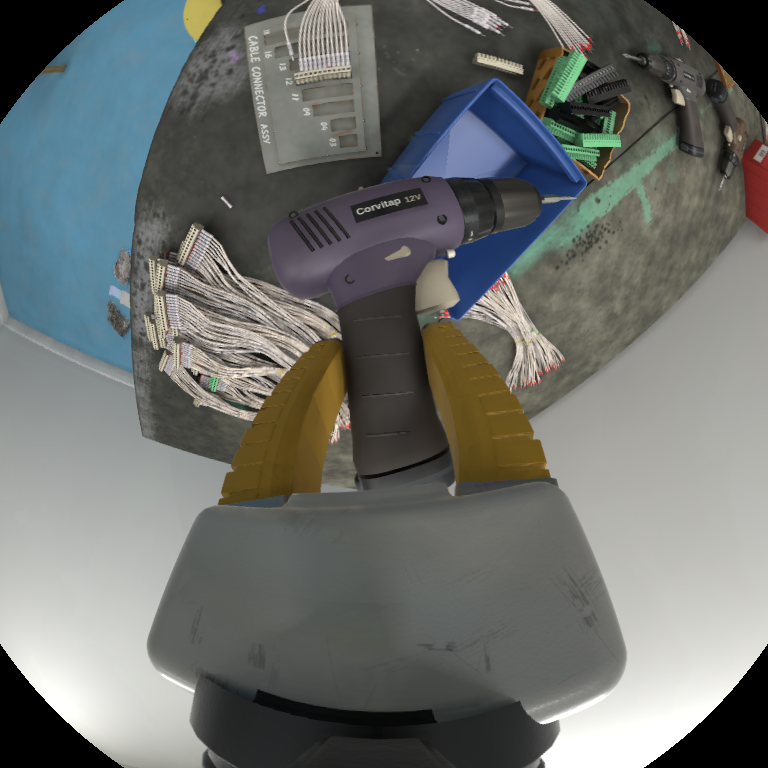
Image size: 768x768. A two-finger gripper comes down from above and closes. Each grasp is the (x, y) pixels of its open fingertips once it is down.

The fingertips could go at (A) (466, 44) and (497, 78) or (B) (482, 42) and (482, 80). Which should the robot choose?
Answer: B

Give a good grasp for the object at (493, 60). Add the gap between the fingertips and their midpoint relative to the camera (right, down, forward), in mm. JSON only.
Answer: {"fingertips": [[491, 77], [498, 51]], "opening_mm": 46, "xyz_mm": [134, -384, 153]}

